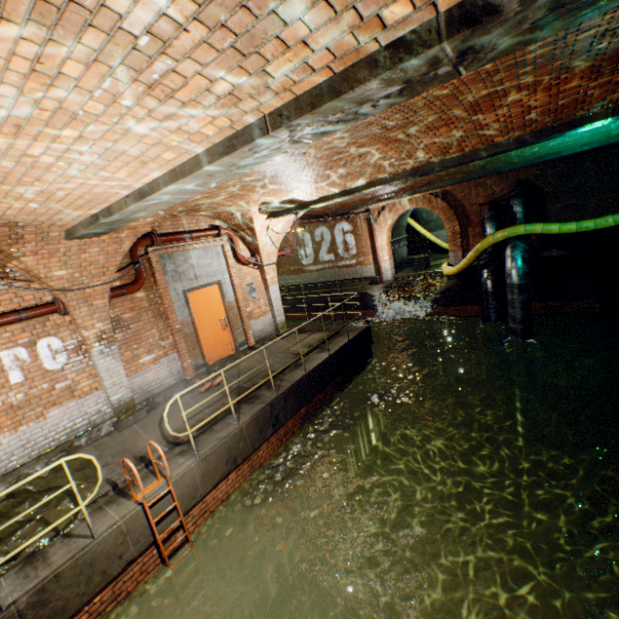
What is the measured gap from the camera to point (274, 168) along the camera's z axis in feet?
17.5

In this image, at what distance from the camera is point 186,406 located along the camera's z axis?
24.6 ft

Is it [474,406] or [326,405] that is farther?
[474,406]

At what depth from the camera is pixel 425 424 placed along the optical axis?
13247 mm

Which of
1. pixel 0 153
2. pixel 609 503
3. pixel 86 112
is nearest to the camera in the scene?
pixel 86 112

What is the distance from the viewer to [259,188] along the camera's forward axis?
6765 mm

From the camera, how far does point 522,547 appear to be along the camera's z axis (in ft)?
26.3

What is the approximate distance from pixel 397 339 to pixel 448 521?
8.75 m

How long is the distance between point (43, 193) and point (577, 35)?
5683mm

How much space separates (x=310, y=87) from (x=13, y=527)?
23.4ft

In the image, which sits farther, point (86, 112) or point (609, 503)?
point (609, 503)

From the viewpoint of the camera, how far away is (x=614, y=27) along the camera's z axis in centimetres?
292

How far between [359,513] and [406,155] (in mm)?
9650

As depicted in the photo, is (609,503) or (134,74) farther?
(609,503)

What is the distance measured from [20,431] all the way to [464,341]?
1516cm

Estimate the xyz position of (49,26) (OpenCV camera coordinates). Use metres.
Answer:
(-1.26, -1.37, 1.51)

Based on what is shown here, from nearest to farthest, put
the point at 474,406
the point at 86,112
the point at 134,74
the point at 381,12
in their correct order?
the point at 381,12 → the point at 134,74 → the point at 86,112 → the point at 474,406

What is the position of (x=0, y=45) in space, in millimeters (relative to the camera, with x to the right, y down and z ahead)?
(-1567, -1339, 1582)

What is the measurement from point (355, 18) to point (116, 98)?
62.7 inches

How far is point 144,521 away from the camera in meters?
4.95

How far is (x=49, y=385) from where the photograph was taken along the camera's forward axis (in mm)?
5878

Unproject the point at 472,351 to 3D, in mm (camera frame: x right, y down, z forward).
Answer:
(7478, 1927, 14326)

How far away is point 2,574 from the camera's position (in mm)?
4180
